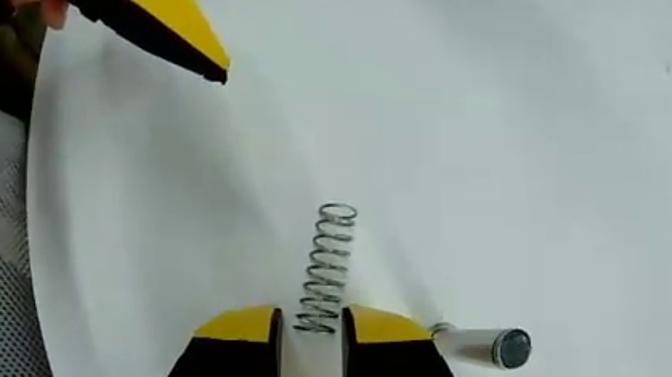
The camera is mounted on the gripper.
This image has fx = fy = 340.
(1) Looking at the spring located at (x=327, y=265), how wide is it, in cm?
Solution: 1.6 centimetres
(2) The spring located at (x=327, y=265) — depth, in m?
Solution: 0.134 metres
